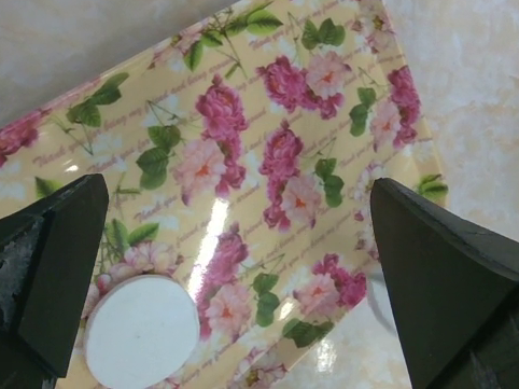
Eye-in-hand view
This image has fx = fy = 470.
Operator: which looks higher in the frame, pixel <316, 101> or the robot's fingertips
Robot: pixel <316, 101>
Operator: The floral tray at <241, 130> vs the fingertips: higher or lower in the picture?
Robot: higher
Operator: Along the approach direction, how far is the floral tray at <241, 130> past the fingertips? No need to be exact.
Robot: 4 in
